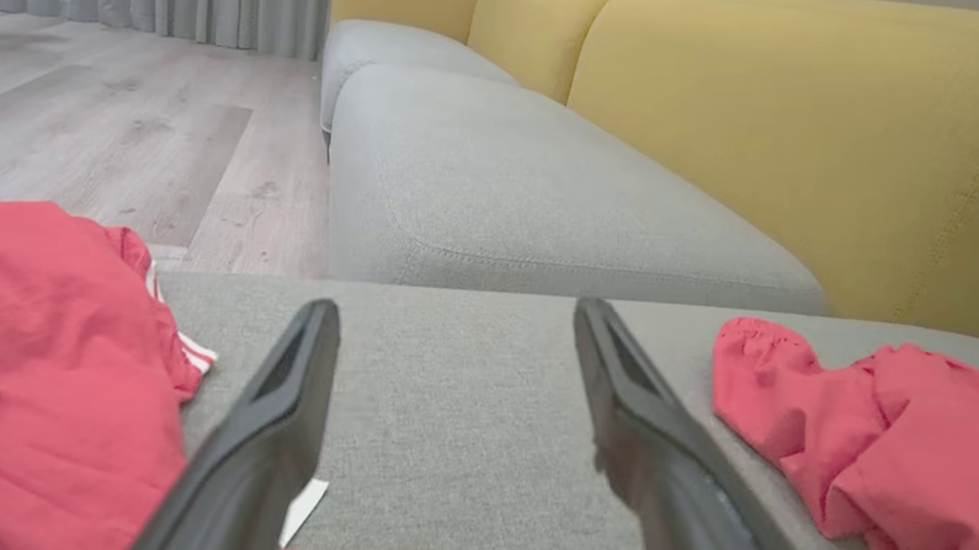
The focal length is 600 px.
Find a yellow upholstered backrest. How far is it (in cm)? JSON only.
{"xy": [930, 140], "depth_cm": 66.7}
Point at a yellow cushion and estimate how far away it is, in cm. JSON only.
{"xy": [536, 7], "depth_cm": 189.3}
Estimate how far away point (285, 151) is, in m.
1.786
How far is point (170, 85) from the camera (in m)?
2.271
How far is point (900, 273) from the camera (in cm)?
69.3
